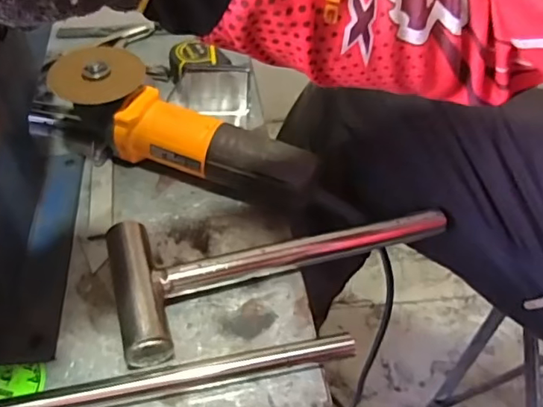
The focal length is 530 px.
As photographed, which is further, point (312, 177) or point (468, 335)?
point (468, 335)

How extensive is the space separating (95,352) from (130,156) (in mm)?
211

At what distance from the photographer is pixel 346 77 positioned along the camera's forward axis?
1.038 ft

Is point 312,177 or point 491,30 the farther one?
point 312,177

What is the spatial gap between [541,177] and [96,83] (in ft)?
1.33

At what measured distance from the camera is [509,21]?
0.976 feet

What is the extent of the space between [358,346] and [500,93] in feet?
2.56

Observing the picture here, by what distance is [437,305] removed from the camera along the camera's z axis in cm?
107.6

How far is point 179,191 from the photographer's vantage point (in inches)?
20.66

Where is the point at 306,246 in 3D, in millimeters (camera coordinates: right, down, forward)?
(27, 37, 465)

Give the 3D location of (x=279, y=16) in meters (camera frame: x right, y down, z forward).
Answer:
(0.002, -0.093, 0.262)

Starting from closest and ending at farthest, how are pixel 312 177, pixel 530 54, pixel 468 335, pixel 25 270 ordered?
pixel 530 54
pixel 25 270
pixel 312 177
pixel 468 335

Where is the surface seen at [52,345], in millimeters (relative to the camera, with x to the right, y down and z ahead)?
(-176, 114, 402)

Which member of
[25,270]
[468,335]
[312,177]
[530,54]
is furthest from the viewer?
[468,335]

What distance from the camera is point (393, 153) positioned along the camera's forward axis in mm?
503

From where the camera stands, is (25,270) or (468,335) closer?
(25,270)

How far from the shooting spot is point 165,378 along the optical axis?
1.238 feet

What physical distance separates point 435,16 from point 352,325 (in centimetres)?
82.5

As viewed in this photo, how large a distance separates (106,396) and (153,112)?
10.50 inches

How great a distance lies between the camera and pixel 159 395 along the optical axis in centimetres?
37.9

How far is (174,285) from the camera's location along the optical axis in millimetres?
424

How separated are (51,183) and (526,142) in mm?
438

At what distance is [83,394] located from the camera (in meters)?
0.36
